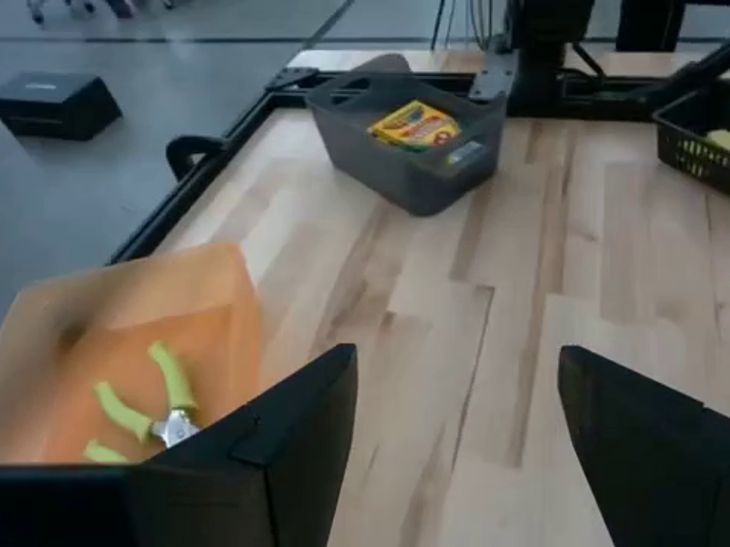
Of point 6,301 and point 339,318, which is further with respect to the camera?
point 6,301

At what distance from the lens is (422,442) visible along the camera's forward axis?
341 millimetres

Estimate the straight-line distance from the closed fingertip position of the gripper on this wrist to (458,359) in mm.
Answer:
283

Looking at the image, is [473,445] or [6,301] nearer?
[473,445]

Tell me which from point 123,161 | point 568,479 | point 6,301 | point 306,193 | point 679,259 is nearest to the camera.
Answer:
point 568,479

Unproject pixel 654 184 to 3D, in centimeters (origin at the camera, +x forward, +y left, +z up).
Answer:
(47.4, -29.5, 9.1)

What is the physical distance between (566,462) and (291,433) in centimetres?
30.1

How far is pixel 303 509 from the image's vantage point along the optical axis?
0.242 feet

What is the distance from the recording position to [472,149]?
0.477 m

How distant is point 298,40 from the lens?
3012 mm

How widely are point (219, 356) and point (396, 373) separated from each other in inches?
5.97

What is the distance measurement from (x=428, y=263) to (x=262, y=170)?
0.866 feet

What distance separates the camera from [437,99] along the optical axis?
1.902 feet

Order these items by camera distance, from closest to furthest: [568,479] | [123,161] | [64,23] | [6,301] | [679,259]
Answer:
[568,479], [679,259], [6,301], [123,161], [64,23]

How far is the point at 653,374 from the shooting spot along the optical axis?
1.115ft

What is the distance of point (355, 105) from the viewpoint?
1.963ft

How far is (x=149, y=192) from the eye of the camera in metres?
2.149

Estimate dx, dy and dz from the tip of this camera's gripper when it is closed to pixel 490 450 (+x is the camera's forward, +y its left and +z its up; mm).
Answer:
(220, -65, -101)

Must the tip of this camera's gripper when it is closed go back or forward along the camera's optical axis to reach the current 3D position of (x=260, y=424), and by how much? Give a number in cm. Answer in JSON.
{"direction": "back", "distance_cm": 3.7}

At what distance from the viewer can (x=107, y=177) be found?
229.6cm

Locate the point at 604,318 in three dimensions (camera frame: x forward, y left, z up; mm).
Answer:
(380, -194, -36)

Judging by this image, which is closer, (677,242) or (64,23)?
(677,242)

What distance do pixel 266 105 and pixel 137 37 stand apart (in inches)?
132.89

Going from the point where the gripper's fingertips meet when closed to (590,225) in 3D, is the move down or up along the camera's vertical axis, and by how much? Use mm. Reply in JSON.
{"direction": "up", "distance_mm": 66}

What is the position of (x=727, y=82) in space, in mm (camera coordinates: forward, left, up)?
(480, -381, 202)

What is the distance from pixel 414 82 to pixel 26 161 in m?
2.576

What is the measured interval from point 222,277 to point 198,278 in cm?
2.1
